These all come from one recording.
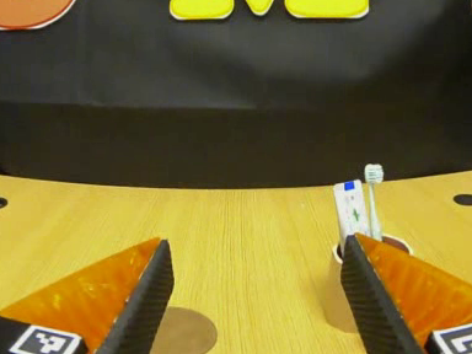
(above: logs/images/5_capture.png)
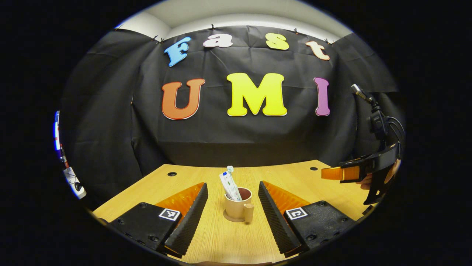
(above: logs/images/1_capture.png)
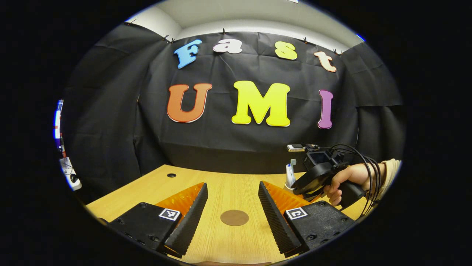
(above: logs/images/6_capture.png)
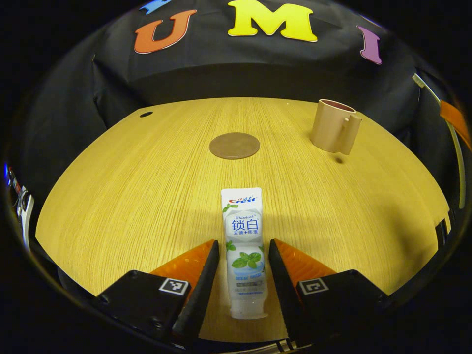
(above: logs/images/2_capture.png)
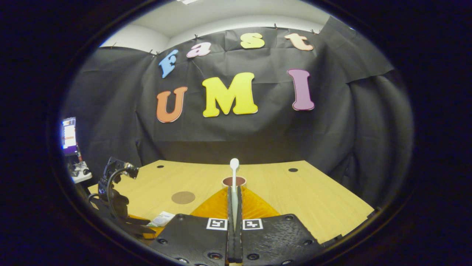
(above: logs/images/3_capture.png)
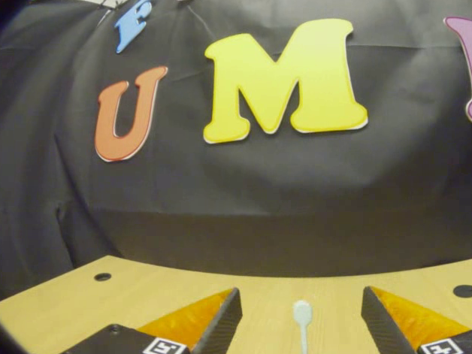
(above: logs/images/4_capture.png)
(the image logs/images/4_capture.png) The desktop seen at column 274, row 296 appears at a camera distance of 41.7 centimeters.
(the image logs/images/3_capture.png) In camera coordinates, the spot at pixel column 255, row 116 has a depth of 68.9 centimeters.
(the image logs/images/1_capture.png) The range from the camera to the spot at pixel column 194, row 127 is 62.3 centimeters.
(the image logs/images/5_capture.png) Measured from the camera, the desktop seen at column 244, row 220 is 58.3 centimeters away.
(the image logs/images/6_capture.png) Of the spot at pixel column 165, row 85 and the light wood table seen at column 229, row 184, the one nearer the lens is the light wood table seen at column 229, row 184.
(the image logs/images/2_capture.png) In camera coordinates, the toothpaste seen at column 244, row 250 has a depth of 12.3 centimeters.
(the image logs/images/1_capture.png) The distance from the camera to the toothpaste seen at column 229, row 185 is 26.9 centimeters.
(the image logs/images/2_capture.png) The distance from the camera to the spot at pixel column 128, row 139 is 33.5 centimeters.
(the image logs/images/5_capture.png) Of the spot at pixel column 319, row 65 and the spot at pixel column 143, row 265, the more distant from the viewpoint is the spot at pixel column 319, row 65.
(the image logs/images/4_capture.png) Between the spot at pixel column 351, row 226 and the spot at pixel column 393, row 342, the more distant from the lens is the spot at pixel column 351, row 226.
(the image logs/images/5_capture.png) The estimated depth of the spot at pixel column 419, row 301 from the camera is 10.4 centimeters.
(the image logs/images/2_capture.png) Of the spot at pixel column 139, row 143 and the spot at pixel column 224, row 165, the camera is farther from the spot at pixel column 139, row 143.
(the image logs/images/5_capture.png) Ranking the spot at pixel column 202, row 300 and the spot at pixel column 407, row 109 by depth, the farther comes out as the spot at pixel column 407, row 109.
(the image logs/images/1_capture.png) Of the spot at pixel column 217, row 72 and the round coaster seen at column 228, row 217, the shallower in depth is the round coaster seen at column 228, row 217.
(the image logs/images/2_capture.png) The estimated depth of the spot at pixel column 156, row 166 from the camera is 24.5 centimeters.
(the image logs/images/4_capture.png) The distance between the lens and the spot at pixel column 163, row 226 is 56.3 centimeters.
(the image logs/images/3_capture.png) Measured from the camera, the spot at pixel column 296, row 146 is 67.7 centimeters away.
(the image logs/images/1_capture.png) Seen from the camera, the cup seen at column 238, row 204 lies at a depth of 24.4 centimeters.
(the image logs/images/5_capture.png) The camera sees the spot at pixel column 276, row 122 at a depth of 63.6 centimeters.
